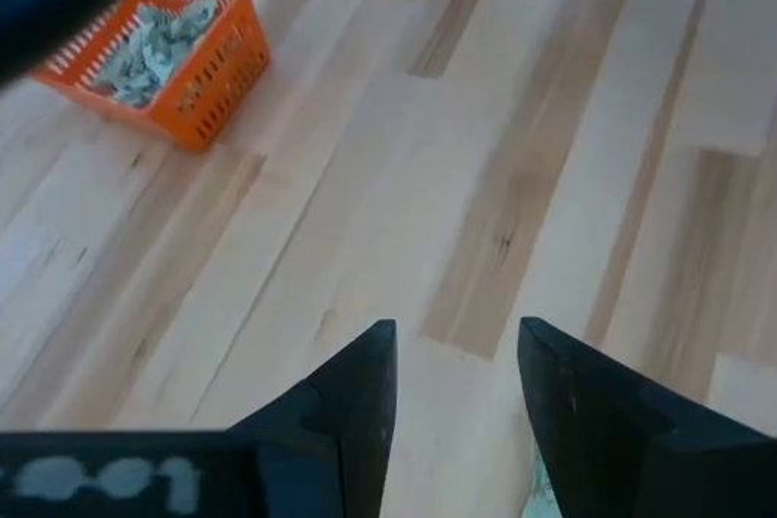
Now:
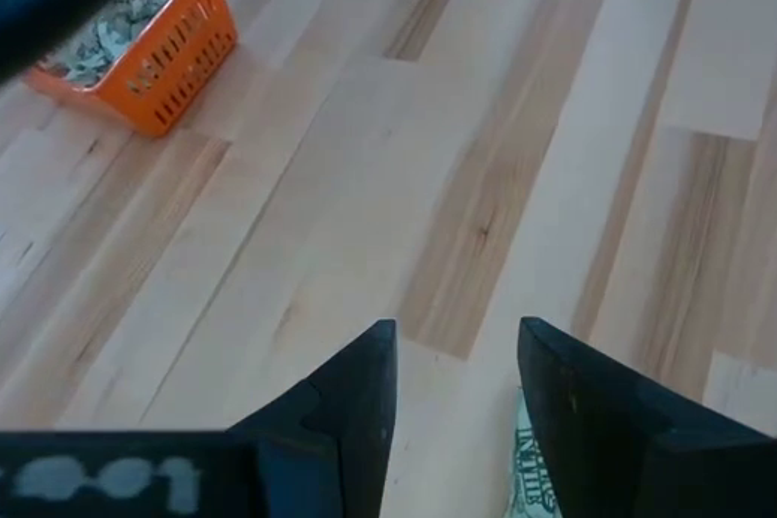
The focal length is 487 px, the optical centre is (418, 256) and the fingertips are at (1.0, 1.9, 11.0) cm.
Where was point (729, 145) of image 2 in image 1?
[735, 161]
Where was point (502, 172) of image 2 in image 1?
[522, 184]
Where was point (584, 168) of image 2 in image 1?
[599, 182]
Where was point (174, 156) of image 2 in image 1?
[214, 169]
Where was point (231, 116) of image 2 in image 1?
[266, 131]
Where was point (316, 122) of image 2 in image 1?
[347, 136]
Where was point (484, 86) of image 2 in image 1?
[504, 101]
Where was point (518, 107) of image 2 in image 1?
[537, 121]
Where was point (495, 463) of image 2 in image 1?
[517, 461]
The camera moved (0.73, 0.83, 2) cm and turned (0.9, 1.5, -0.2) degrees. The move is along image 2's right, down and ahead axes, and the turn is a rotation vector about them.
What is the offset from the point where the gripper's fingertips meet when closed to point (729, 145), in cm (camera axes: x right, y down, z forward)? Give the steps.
Match in image 1: (735, 161)
Lens distortion: small
Without the rotation = (735, 161) rotated by (-0.9, -1.5, 0.2) degrees = (717, 171)
Parallax in y = 171 - 145 = 26 px
Pixels from centre = 171 - 256 = -85 px
Depth = (focal length × move down - pixels from centre × move ahead) / parallax = (487 × 0.83 - (-85) × 2) / 26 = (404.21 - (-170)) / 26 = 574.21 / 26 = 22.1 cm
Right of the camera ≈ 14.3 cm
Down from the camera ≈ -5.1 cm
From the fingertips = (right, down, depth) - fingertips = (14.3, -5.1, 22.1) - (1.0, 1.9, 11.0) = (13.3, -7.0, 11.1) cm
Between the fingers? no
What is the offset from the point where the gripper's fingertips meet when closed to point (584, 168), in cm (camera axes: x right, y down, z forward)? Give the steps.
Match in image 1: (599, 182)
Lens distortion: small
Without the rotation = (599, 182) rotated by (-0.9, -1.5, 0.2) degrees = (584, 191)
Parallax in y = 191 - 168 = 23 px
Pixels from centre = 191 - 256 = -65 px
Depth = (focal length × move down - pixels from centre × move ahead) / parallax = (487 × 0.83 - (-65) × 2) / 23 = (404.21 - (-130)) / 23 = 534.21 / 23 = 23.2 cm
Right of the camera = (x - centre x) × depth / focal length = (584 - 418) × 23.2 / 487 = 7.9 cm
Down from the camera = (y - centre y) × depth / focal length = (168 - 256) × 23.2 / 487 = -4.2 cm
From the fingertips = (right, down, depth) - fingertips = (7.9, -4.2, 23.2) - (1.0, 1.9, 11.0) = (6.9, -6.1, 12.2) cm
Between the fingers? no
